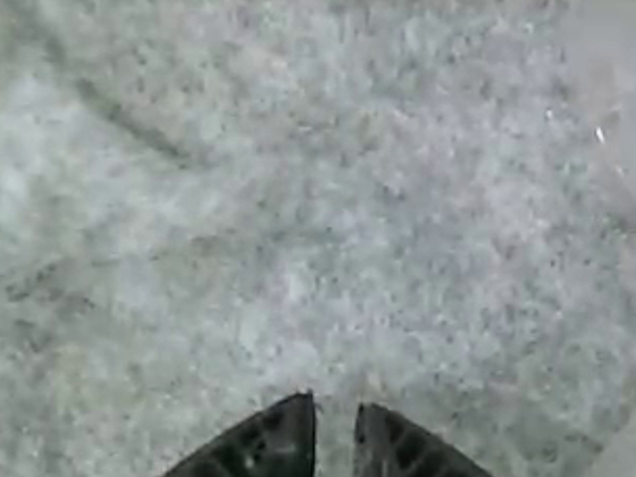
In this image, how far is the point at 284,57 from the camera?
0.479 ft

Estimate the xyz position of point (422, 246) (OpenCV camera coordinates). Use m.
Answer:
(0.016, 0.001, 0.142)

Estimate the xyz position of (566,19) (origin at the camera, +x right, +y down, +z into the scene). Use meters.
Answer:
(0.040, -0.035, 0.149)

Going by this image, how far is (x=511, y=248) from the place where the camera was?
143 mm

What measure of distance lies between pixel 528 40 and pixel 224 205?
5.4 cm

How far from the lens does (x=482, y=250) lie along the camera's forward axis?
5.62 inches

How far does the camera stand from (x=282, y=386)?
139mm

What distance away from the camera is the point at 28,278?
0.459 ft

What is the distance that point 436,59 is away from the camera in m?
0.15

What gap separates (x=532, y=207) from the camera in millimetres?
144

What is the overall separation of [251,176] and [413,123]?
1.03 inches

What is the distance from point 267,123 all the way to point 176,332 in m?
0.03

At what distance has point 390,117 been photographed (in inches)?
5.71

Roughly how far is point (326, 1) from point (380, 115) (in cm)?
2.0

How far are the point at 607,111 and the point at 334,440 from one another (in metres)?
0.07

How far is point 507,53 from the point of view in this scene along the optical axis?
0.15 meters

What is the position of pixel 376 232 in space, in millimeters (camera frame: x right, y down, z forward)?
(9, -1, 143)
